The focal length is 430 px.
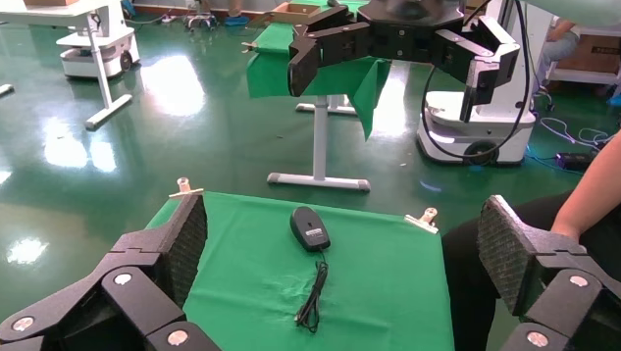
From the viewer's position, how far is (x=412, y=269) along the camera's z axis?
29.73 inches

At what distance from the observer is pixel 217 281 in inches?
28.29

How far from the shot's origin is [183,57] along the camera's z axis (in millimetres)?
3696

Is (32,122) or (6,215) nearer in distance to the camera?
(6,215)

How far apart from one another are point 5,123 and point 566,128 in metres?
3.453

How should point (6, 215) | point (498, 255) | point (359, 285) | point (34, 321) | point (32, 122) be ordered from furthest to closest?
point (32, 122)
point (6, 215)
point (359, 285)
point (498, 255)
point (34, 321)

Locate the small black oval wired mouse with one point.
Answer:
[309,227]

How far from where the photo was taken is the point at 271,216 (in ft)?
2.855

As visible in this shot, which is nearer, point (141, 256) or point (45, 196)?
point (141, 256)

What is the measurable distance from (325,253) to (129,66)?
10.522 ft

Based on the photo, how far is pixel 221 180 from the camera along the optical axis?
2.167 m

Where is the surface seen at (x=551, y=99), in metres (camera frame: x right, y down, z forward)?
(1.728, -0.545, 3.026)

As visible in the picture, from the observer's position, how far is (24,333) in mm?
88

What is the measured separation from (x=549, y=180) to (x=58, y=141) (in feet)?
8.881

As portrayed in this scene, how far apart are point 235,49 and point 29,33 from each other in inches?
79.98

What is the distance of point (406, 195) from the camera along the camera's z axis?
204.2 centimetres

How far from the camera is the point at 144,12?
15.742 feet

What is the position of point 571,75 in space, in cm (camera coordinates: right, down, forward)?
(181.9, -70.2, 294.4)
